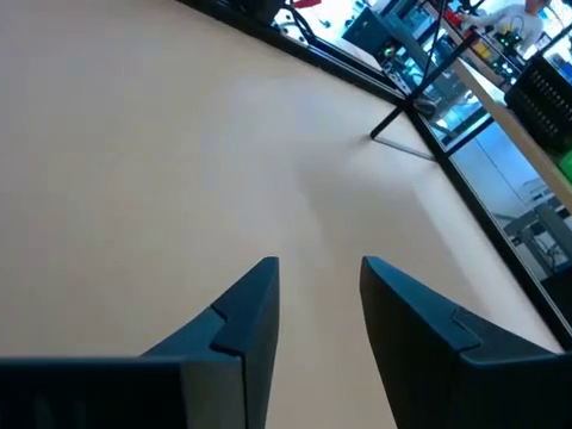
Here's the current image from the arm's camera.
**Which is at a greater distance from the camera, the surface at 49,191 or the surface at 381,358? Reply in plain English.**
The surface at 49,191 is the more distant one.

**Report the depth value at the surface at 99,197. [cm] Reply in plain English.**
Around 22 cm.

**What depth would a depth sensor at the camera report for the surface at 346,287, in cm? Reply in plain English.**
Close to 31 cm.

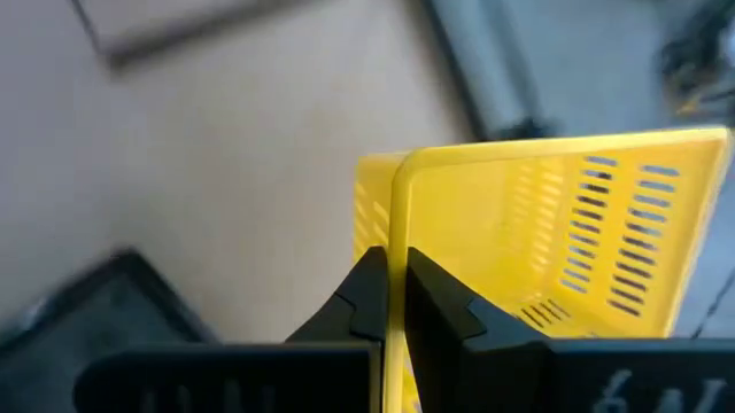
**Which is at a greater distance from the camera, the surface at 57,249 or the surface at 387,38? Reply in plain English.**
The surface at 387,38 is the more distant one.

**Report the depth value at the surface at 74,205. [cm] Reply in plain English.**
Around 19 cm.

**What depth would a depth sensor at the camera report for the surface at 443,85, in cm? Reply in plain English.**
Close to 32 cm.

